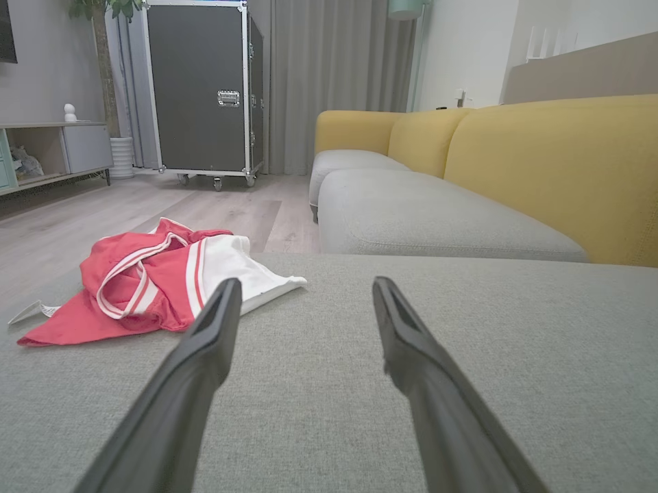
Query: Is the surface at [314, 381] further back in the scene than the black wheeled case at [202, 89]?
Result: no
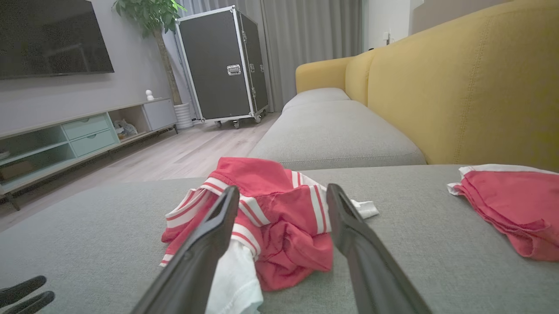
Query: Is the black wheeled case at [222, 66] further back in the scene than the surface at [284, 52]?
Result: no
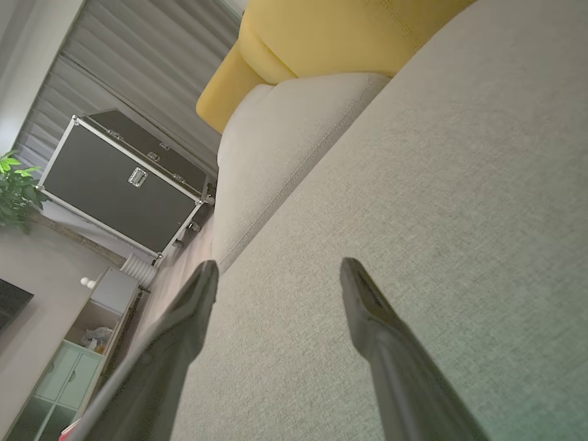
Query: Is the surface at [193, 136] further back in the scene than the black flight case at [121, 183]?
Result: yes
